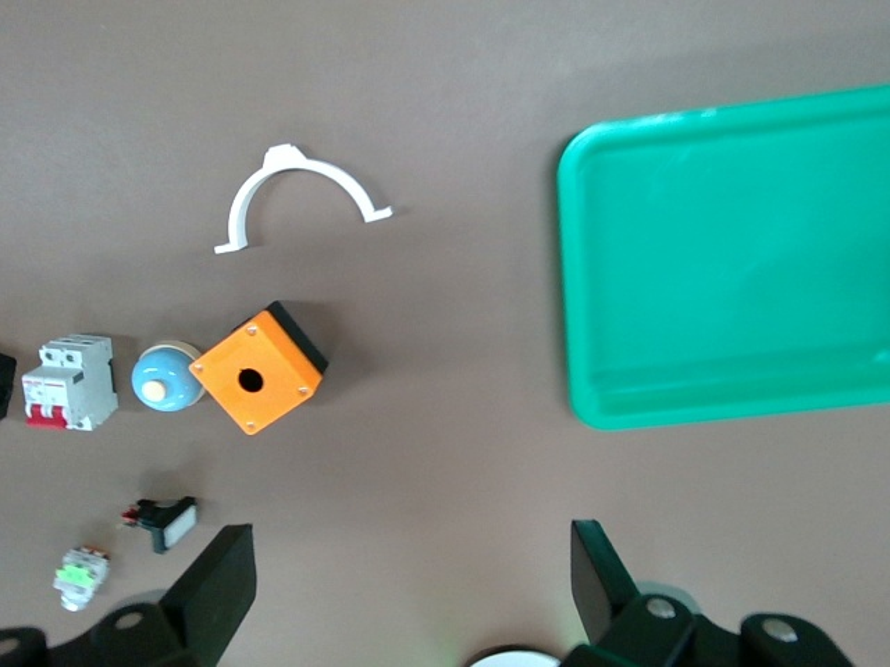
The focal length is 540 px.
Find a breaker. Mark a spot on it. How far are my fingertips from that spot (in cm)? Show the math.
Where the fingertips would meet: pixel (412, 531), depth: about 16.4 cm
Breaker: pixel (70, 392), depth: about 44.6 cm
Forward = object depth - fingertip depth = 44.6 - 16.4 = 28.2 cm
Right of the fingertips: about -30.5 cm
Down from the fingertips: about -1.2 cm
Total distance = sqrt(forward^2 + right^2 + down^2) = sqrt(28.2^2 + (-30.5)^2 + (-1.2)^2) = 41.6 cm
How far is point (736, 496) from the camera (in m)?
0.544
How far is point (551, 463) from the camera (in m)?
0.534
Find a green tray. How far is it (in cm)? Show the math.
Position in the image: (725, 229)
Edge pixels: (716, 108), (746, 415)
Apparent size = sqrt((746 - 716)^2 + (415 - 108)^2) = 308 px
True size: about 26.5 cm
Depth = focal length * true size / apparent size = 540 * 26.5 / 308 = 46.5 cm
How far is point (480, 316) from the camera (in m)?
0.483
